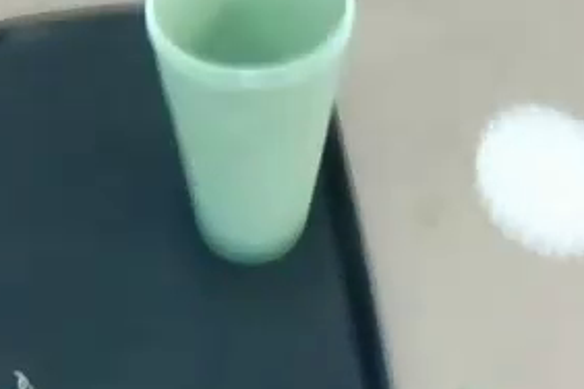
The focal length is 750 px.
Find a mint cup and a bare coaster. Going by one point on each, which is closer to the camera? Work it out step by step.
Mint cup: pixel (251, 92), depth ≈ 28.6 cm
Bare coaster: pixel (551, 178), depth ≈ 44.7 cm
Depths: 28.6 < 44.7
Closer to the camera: mint cup
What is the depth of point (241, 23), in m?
0.35
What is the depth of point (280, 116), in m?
0.30
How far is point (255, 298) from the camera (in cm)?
40.5
